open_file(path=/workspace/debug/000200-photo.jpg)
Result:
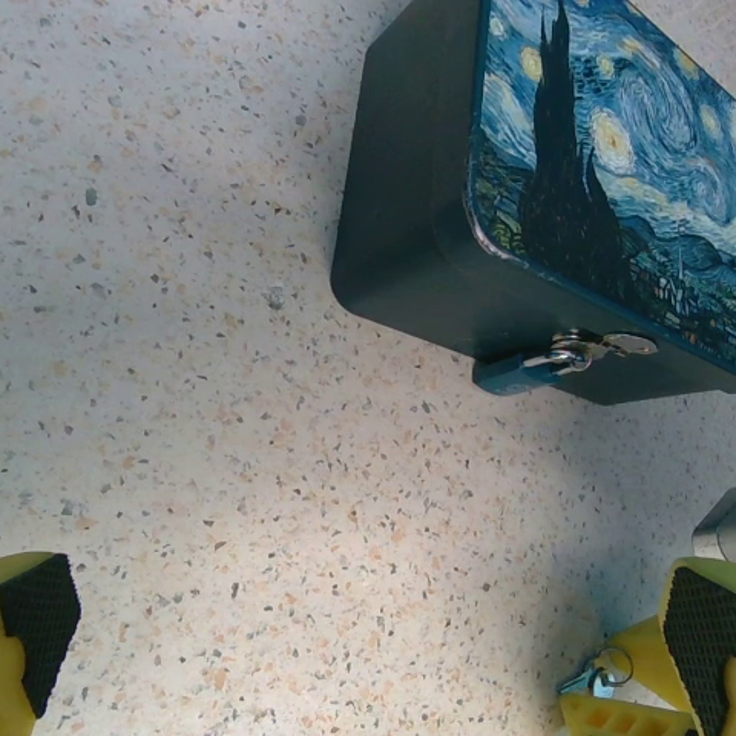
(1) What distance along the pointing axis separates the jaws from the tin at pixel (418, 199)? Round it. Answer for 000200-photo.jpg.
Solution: 4 inches in the pointing direction.
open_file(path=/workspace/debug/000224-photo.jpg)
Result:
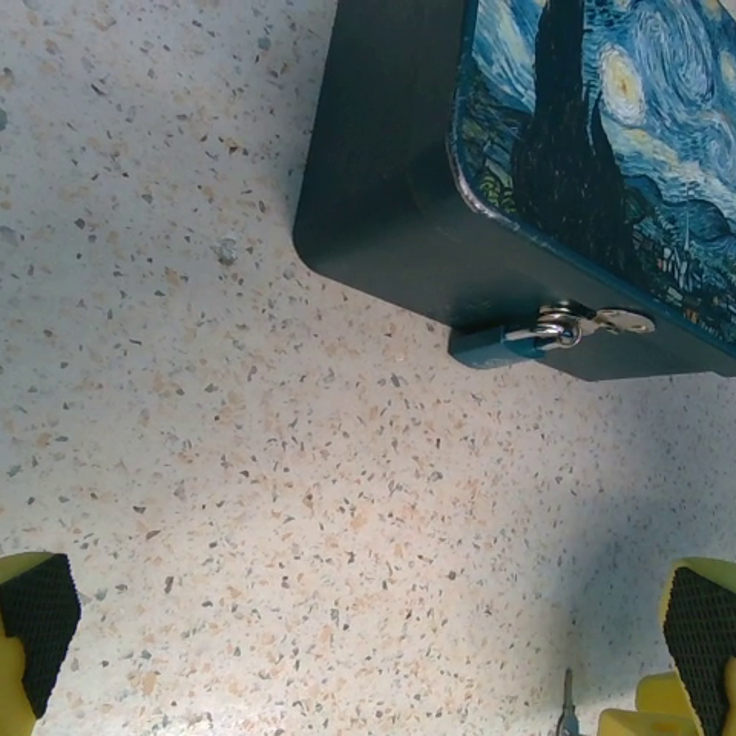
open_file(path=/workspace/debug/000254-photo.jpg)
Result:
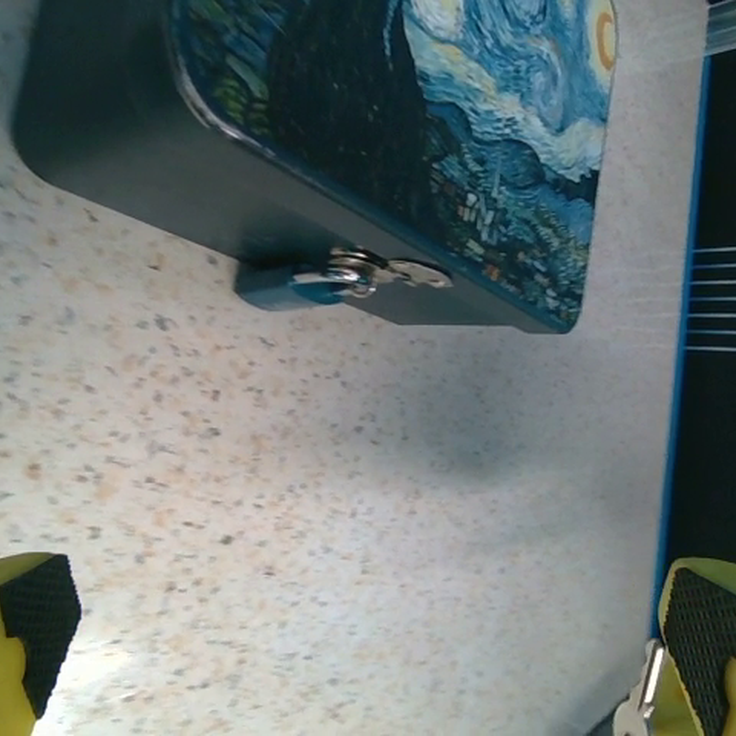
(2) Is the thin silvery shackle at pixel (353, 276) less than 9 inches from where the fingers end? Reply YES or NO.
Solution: YES
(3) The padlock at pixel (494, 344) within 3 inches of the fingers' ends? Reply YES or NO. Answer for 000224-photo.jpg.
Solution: NO
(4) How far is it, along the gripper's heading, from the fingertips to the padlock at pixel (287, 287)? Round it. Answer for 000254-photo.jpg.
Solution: Looks like 4 inches.
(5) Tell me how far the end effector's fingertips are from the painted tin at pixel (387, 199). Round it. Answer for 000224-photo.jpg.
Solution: I'd put it at 4 inches.
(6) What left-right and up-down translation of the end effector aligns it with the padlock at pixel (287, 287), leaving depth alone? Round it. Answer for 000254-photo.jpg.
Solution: I'd say 1 inch to the left and 1 inch up.
